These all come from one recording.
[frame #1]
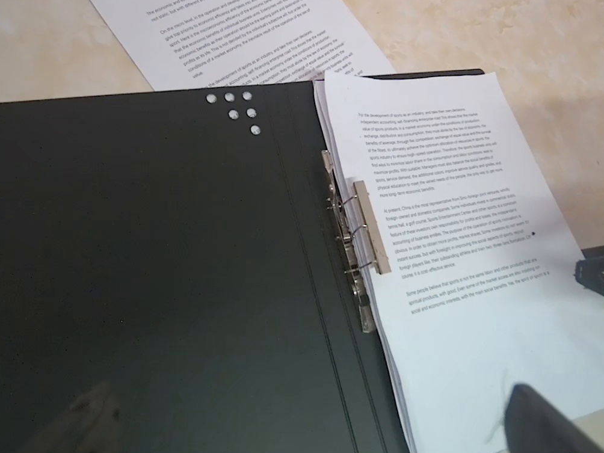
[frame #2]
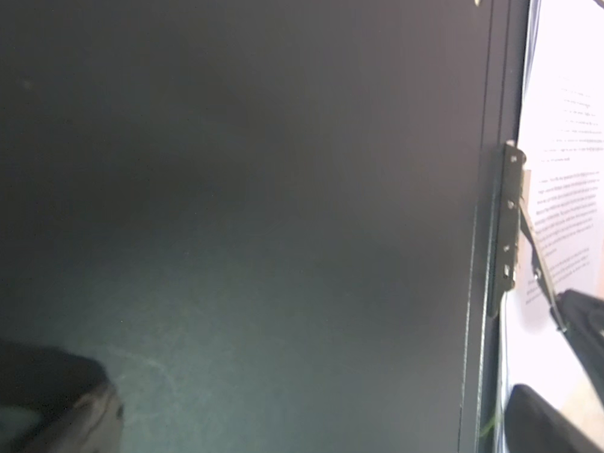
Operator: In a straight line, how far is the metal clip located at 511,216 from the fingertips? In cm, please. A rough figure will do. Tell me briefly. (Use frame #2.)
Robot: Looks like 19 cm.
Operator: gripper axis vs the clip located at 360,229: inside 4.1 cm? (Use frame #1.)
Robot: no
